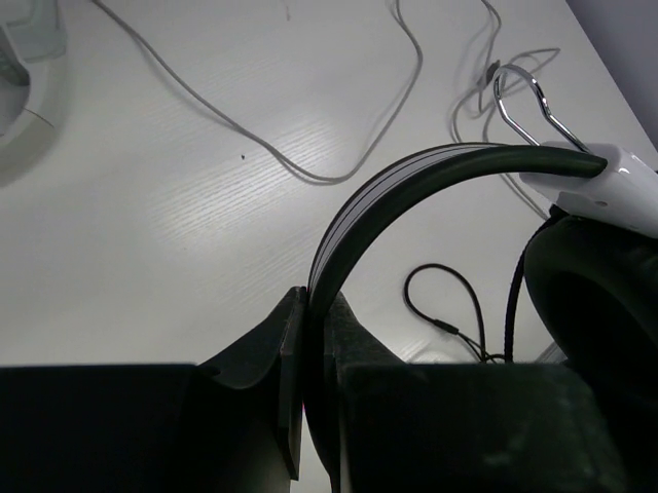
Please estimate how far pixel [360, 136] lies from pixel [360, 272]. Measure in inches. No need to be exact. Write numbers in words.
Six inches.
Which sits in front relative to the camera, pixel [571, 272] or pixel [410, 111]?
Pixel [571, 272].
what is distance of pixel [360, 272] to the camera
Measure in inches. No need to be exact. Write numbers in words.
Seventeen inches.
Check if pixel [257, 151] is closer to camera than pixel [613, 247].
No.
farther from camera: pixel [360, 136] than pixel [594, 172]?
Yes.
